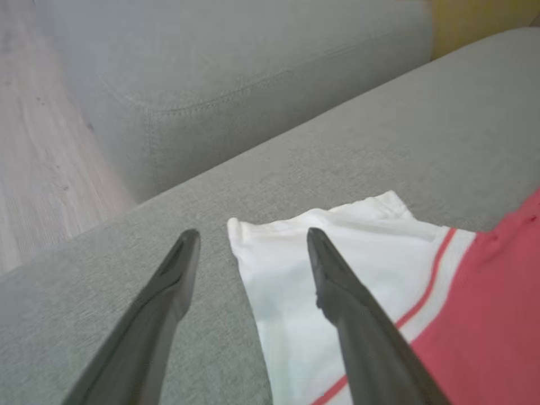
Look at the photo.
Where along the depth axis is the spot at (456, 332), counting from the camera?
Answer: Around 15.0 centimeters.
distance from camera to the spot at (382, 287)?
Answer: Around 16.2 centimeters.
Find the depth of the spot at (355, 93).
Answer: Around 41.5 centimeters.
